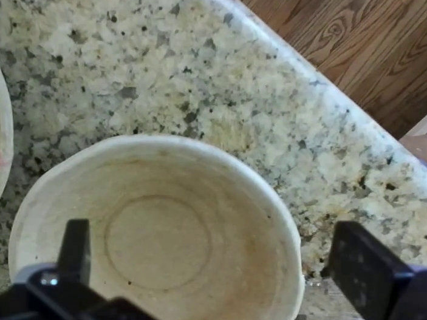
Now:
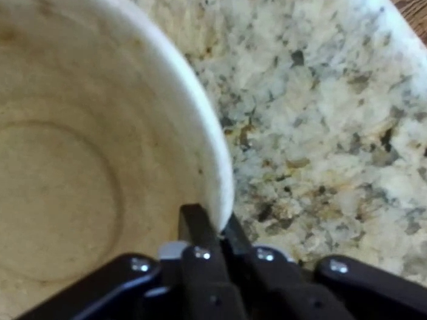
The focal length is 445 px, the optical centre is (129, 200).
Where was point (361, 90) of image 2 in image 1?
[343, 157]
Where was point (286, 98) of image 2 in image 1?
[298, 167]
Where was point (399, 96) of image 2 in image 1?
[365, 157]
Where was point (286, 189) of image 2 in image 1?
[306, 218]
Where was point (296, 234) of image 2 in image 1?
[316, 243]
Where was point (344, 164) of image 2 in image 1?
[338, 199]
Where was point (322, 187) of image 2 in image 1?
[327, 214]
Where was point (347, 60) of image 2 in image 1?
[331, 142]
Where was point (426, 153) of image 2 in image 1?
[387, 187]
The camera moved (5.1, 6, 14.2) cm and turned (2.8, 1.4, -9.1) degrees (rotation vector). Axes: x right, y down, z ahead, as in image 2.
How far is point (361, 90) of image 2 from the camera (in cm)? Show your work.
Match in image 1: (343, 157)
Lens distortion: small
With the camera's turn undone = (343, 157) rotated by (-2.8, -1.4, 9.1) degrees = (332, 212)
Parallax in y = 212 - 90 = 122 px
Pixels from centre = 212 - 200 = 12 px
Depth = (focal length * move down - pixels from centre * move ahead) / parallax = (445 * 6 - 12 * 14.2) / 122 = (2670 - 170.4) / 122 = 2499.6 / 122 = 20.5 cm
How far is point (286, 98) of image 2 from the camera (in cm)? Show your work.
Match in image 1: (298, 167)
Lens distortion: small
With the camera's turn undone = (298, 167) rotated by (-2.8, -1.4, 9.1) degrees = (287, 215)
Parallax in y = 215 - 98 = 117 px
Pixels from centre = 215 - 200 = 15 px
Depth = (focal length * move down - pixels from centre * move ahead) / parallax = (445 * 6 - 15 * 14.2) / 117 = (2670 - 213) / 117 = 2457 / 117 = 21.0 cm
